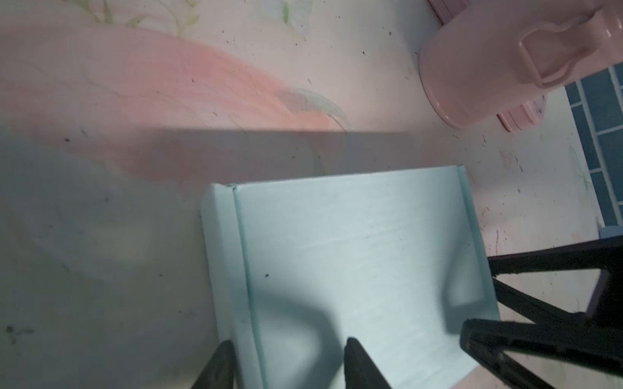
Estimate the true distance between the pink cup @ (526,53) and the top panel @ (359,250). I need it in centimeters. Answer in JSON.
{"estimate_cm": 18.9}
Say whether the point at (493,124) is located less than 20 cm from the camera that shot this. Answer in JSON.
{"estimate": false}
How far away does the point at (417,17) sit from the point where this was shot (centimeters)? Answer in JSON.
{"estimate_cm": 27.3}
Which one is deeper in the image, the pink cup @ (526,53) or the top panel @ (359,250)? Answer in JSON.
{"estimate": "pink cup"}
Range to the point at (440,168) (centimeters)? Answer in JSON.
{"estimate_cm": 15.8}
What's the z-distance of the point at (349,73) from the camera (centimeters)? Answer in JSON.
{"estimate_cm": 20.0}
